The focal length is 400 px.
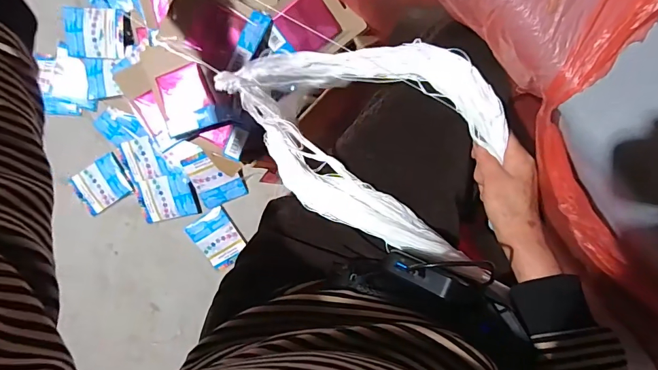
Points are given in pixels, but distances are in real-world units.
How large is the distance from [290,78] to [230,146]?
9.78 inches

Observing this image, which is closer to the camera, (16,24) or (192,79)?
(16,24)

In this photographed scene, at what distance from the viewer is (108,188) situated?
105.1cm

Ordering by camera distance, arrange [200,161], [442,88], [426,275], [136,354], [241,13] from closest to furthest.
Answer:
[426,275], [442,88], [241,13], [200,161], [136,354]

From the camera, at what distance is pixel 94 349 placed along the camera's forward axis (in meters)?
1.10

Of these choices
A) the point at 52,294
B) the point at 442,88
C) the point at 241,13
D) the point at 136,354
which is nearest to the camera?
the point at 52,294

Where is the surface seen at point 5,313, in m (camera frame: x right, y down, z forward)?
(-0.174, 0.069, 0.213)

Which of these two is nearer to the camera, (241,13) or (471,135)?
(471,135)

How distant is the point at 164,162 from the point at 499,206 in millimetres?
861

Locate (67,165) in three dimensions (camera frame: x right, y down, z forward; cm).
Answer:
(-67.9, -5.0, 102.8)

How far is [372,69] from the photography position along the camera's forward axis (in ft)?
1.51

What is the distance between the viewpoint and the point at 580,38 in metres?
0.27

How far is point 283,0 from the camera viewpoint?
2.056ft

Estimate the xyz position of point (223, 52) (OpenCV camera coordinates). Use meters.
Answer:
(-0.162, -0.205, 0.609)

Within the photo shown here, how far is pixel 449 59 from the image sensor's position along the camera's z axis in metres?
0.42

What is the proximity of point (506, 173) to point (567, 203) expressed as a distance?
68mm

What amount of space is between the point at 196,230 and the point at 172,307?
250 mm

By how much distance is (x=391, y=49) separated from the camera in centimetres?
45.2

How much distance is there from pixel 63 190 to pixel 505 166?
1.08m

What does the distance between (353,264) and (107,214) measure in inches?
35.81

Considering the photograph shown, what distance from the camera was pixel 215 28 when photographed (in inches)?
23.87

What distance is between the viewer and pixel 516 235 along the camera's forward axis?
1.324 ft
